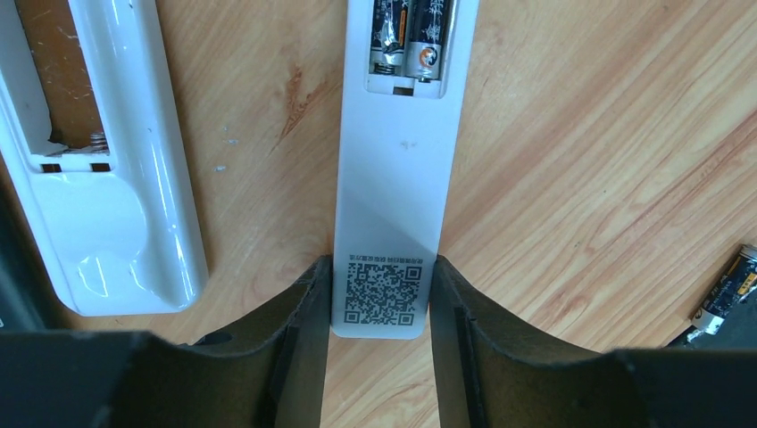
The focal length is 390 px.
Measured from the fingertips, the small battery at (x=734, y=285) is 15.5cm away.
